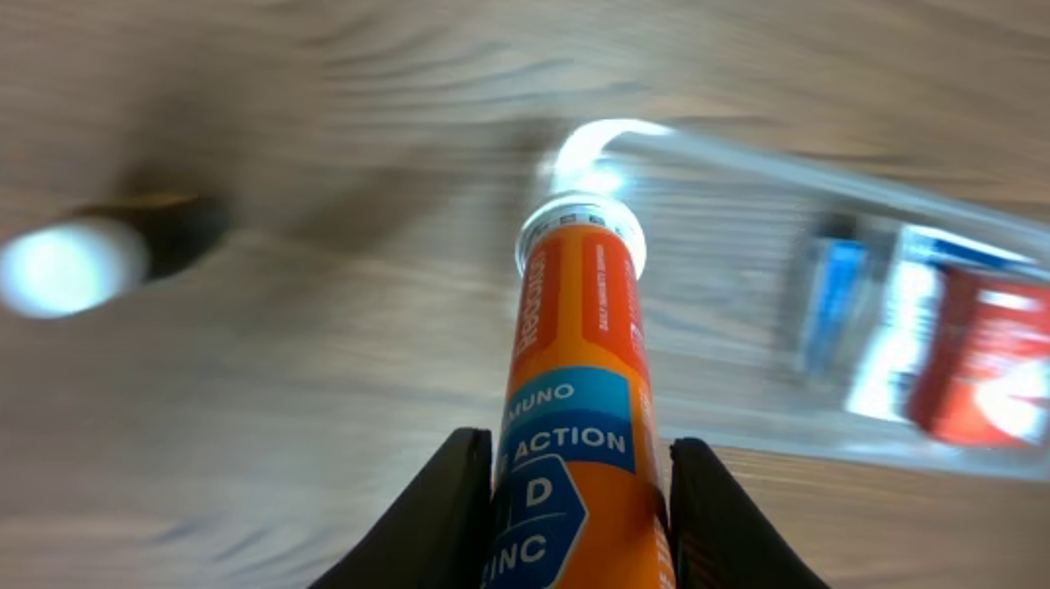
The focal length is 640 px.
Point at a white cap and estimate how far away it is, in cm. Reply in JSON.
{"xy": [71, 265], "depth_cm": 19.7}
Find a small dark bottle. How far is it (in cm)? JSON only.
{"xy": [118, 245], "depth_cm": 21.1}
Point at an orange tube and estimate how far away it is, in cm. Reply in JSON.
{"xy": [576, 501], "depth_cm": 7.9}
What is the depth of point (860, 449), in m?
0.437
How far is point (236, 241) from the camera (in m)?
0.315
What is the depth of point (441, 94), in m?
0.326
